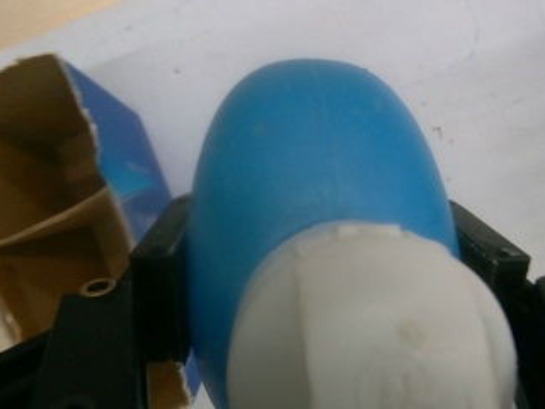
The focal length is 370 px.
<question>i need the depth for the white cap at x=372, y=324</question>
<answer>~5 cm</answer>
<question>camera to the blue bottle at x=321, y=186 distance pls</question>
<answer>~7 cm</answer>
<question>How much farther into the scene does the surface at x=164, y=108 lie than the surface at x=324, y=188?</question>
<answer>~33 cm</answer>
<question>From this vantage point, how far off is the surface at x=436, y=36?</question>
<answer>~40 cm</answer>
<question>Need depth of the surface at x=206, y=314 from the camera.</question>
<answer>~8 cm</answer>
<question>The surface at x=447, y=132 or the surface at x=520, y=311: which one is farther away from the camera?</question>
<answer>the surface at x=447, y=132</answer>
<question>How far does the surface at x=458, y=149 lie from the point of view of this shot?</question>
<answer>~41 cm</answer>
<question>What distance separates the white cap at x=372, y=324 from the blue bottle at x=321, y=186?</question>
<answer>~3 cm</answer>
